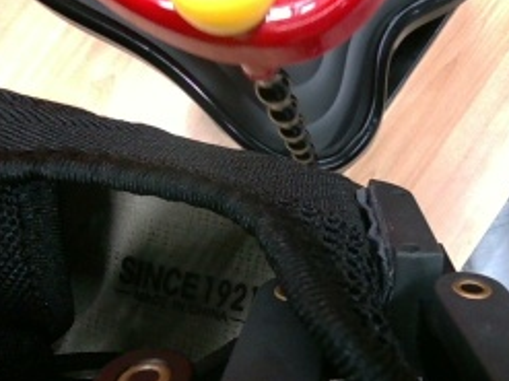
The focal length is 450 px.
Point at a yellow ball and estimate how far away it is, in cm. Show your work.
Location: (223, 7)
Edge pixels: (176, 9), (268, 9)
Size in pixels = 268 - 176 = 92 px
True size ~ 2.3 cm
Depth = focal length * true size / size in pixels = 450 * 2.3 / 92 = 11.2 cm
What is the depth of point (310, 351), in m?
0.07
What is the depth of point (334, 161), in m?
0.35
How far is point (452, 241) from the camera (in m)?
0.44
